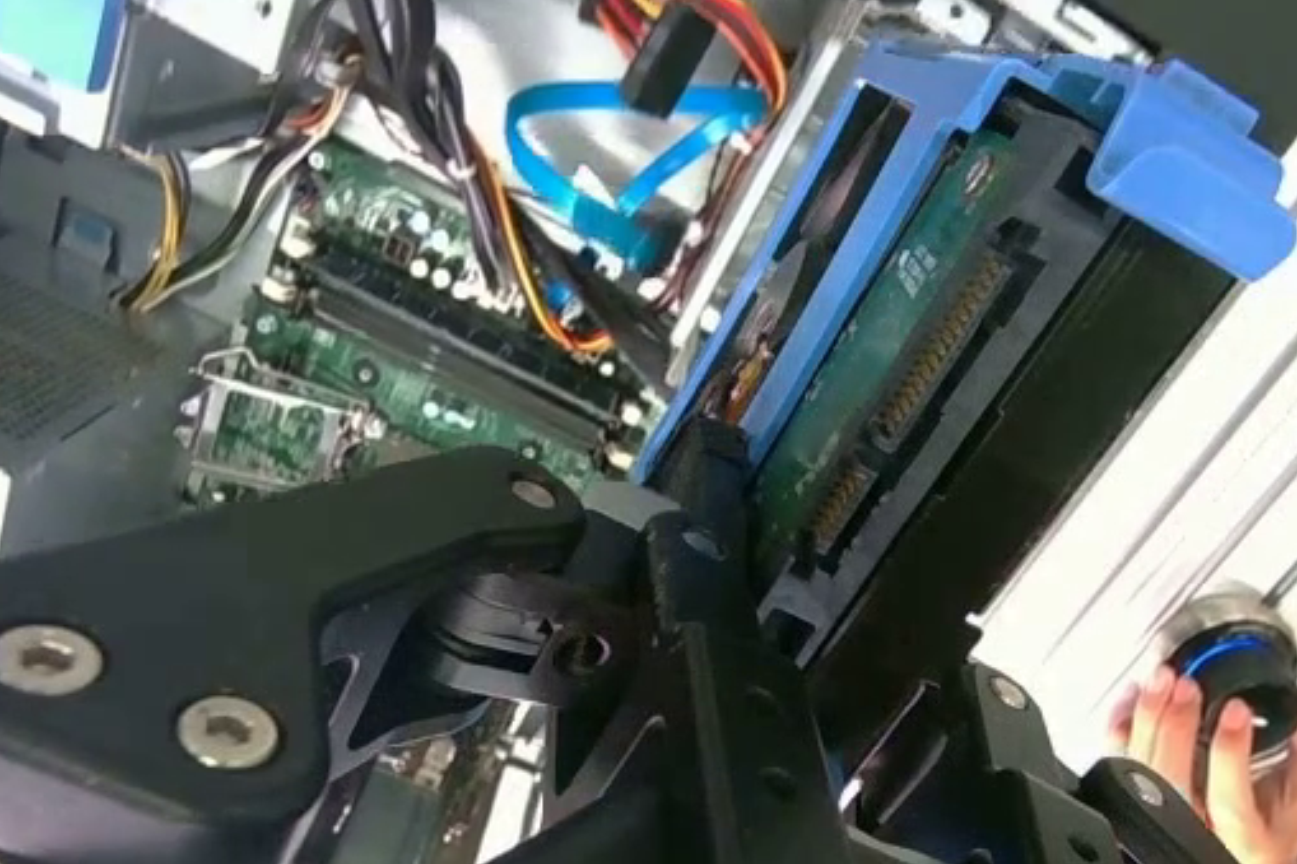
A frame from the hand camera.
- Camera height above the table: 0.43 m.
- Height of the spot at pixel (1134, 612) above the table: 0.00 m.
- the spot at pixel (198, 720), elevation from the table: 0.37 m.
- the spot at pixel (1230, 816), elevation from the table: 0.08 m.
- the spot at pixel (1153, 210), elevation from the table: 0.33 m.
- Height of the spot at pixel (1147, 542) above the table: 0.00 m.
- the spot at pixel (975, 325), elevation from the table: 0.32 m.
